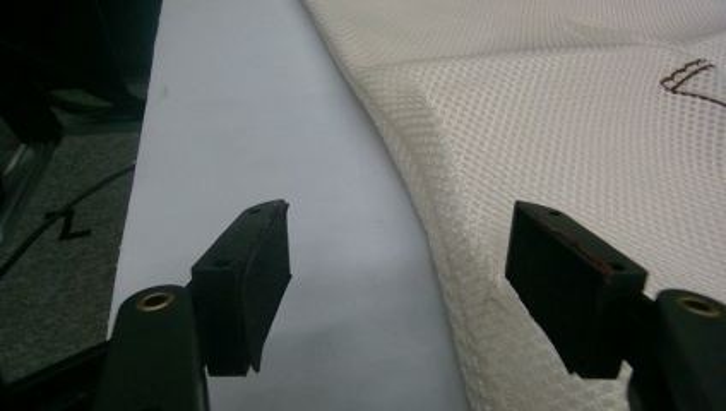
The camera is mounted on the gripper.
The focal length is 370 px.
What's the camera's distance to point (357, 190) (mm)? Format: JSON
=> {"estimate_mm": 165}
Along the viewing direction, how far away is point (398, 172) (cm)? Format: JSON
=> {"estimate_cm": 17.3}
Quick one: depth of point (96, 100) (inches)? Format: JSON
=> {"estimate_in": 41.1}
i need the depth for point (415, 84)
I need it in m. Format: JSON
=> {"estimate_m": 0.185}
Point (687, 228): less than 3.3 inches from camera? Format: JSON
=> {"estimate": false}
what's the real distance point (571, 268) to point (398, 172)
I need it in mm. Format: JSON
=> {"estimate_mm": 104}
